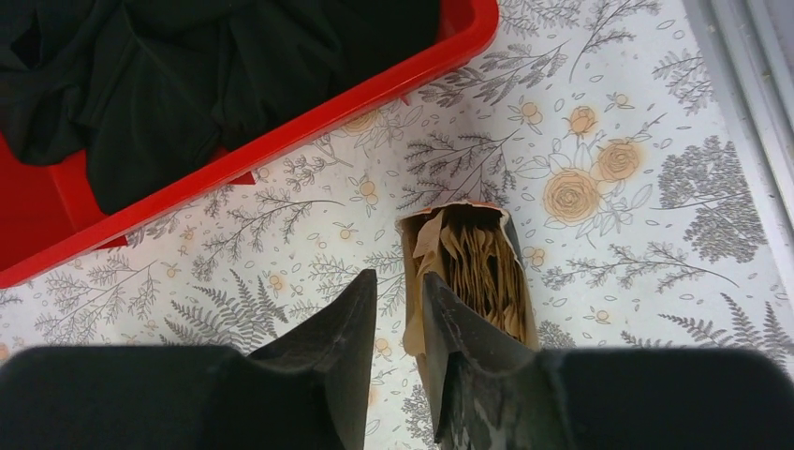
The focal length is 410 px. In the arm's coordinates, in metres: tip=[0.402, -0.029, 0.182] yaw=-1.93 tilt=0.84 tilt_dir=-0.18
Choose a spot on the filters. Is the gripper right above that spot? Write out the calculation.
Filters: pixel (479, 267)
Going straight down, the gripper lands at: (418, 263)
Gap right in the image ~ 0.028 m
Gap up in the image ~ -0.004 m
Image right, in the arm's axes = (cos(yaw), sin(yaw)) = (cos(-1.93), sin(-1.93)) = (-0.352, -0.936)
Image up, in the arm's axes = (-sin(yaw), cos(yaw)) = (0.936, -0.352)
Move = gap right * image right + gap up * image up = 0.028 * (-0.352, -0.936) + (-0.004) * (0.936, -0.352) = (-0.014, -0.025) m
Goal = tip + move = (0.402, -0.029) + (-0.014, -0.025) = (0.388, -0.054) m
Length of the move = sqrt((-0.014)**2 + (-0.025)**2) = 0.029 m
Lined up (within 0.02 m)? 0.029 >= 0.02, so no
